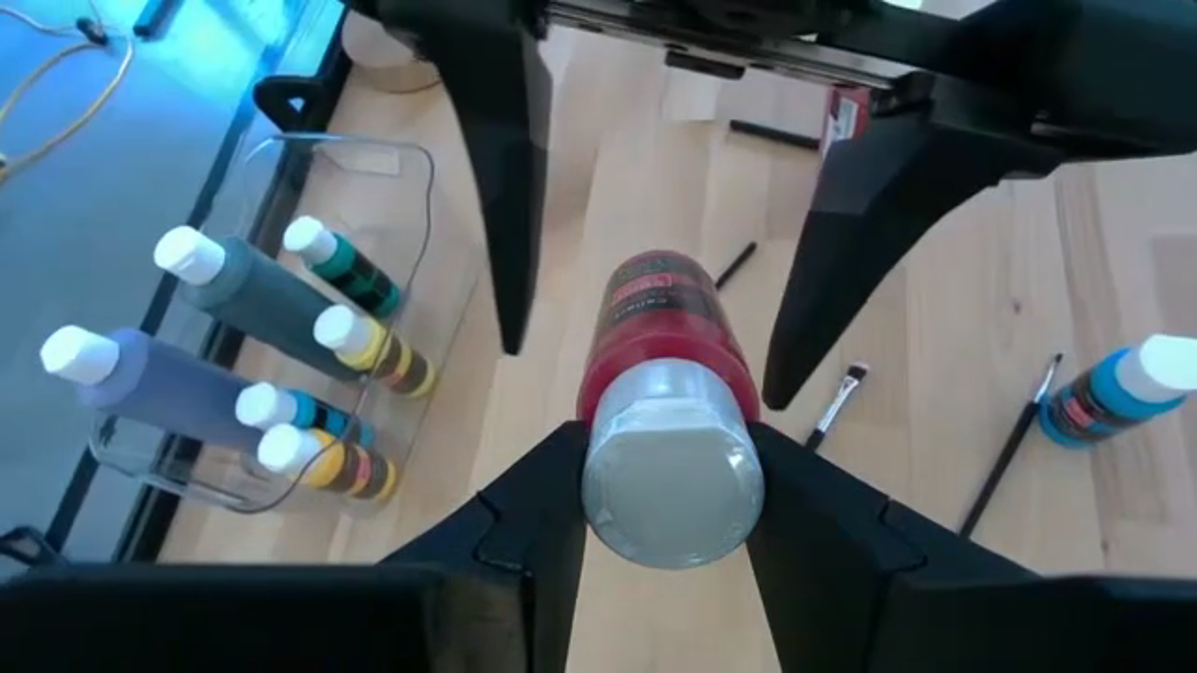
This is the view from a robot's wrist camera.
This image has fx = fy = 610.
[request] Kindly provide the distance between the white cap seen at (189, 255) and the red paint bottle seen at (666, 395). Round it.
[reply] roughly 0.34 metres
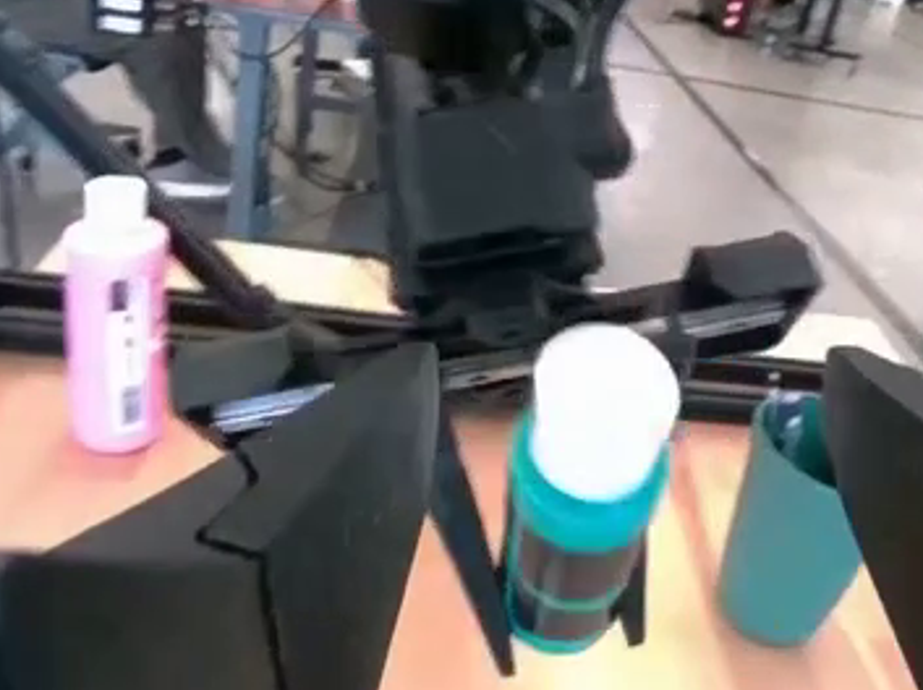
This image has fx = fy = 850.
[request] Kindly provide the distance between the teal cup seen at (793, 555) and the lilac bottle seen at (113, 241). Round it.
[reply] roughly 0.39 metres
